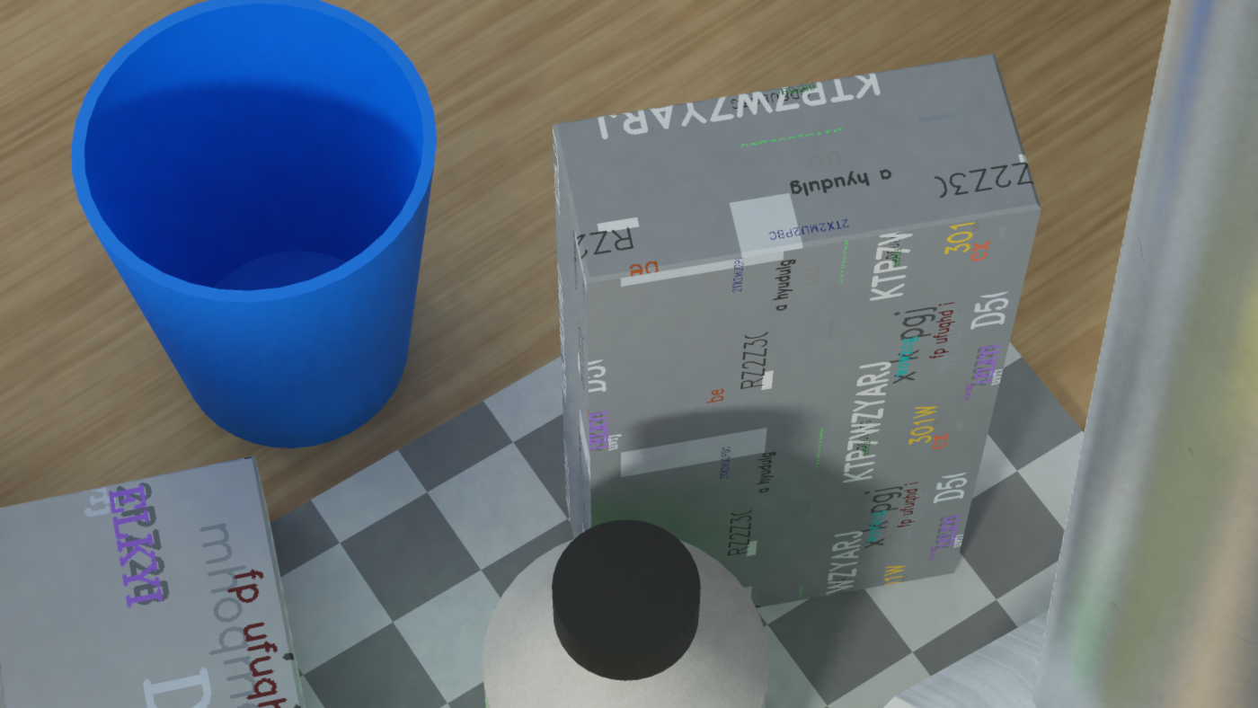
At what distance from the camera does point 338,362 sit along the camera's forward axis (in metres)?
0.720

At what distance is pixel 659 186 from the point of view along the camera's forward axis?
1.946 feet

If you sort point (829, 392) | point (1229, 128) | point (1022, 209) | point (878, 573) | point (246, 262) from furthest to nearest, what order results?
point (246, 262), point (878, 573), point (829, 392), point (1022, 209), point (1229, 128)

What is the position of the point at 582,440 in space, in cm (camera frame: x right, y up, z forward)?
(-1.0, -1.9, 66.3)

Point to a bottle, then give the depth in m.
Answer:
(625, 628), 0.603 m

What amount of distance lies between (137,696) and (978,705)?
0.722 feet

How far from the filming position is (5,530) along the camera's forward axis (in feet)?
2.357

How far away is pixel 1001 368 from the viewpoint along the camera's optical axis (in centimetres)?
65.1

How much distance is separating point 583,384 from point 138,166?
5.99 inches

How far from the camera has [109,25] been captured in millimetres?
826

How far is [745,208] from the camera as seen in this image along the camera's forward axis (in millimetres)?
591

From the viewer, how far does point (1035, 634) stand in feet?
1.936

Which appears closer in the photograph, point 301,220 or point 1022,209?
point 1022,209

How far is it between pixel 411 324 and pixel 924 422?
169 mm

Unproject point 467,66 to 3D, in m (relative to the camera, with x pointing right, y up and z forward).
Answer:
(-0.044, 0.078, 0.820)

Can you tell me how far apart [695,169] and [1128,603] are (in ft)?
0.476

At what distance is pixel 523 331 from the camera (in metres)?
0.781

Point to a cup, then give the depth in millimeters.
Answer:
(265,201), 770 millimeters
